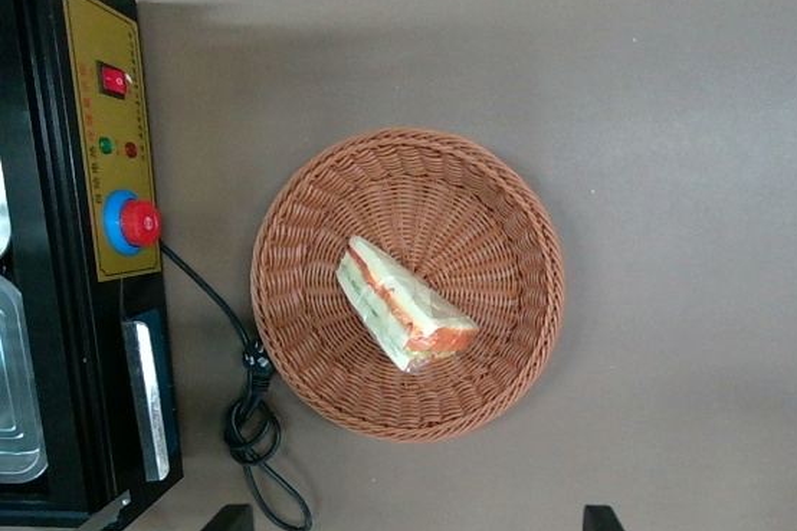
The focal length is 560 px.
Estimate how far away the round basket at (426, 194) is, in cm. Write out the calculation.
Physical span ~ 29.1 cm
Opposite edges: (407, 130), (407, 441)
Span in the image = 441 - 130 = 311 px
Depth = focal length * physical span / span in the image = 560 * 29.1 / 311 = 52.4 cm
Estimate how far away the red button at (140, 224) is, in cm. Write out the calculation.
Physical span ~ 4.1 cm
Opposite edges: (140, 200), (140, 245)
Span in the image = 245 - 200 = 45 px
Depth = focal length * physical span / span in the image = 560 * 4.1 / 45 = 51.0 cm
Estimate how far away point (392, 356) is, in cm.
46.2
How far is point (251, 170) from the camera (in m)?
0.555
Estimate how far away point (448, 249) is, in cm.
54.4
